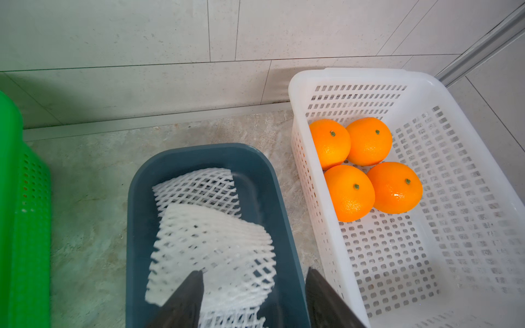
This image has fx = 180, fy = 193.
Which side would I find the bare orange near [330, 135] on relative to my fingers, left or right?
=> Right, no doubt.
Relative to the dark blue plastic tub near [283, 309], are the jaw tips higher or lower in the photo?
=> In the photo, the jaw tips appear higher than the dark blue plastic tub near [283, 309].
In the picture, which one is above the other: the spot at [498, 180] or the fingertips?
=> The spot at [498, 180] appears above the fingertips in the picture.
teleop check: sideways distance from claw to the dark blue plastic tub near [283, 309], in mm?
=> My estimate is 33 mm right.
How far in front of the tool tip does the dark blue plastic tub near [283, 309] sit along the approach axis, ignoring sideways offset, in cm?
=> 6.6 cm forward.
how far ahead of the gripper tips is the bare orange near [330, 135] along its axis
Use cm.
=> 19.4 cm ahead.
